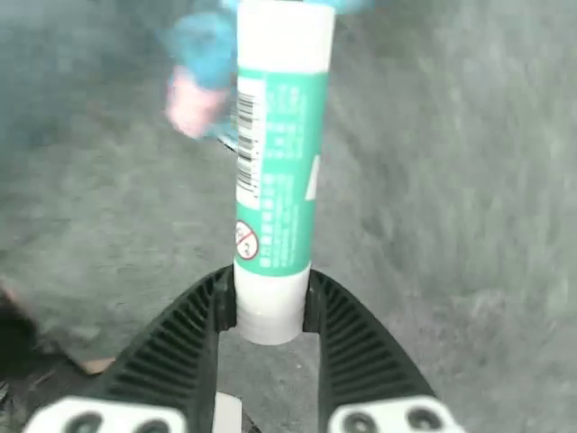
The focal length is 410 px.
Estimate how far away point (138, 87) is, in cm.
21.6
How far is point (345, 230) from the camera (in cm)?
24.0
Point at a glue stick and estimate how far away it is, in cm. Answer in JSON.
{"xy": [275, 162], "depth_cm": 9.7}
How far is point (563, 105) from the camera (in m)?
0.240
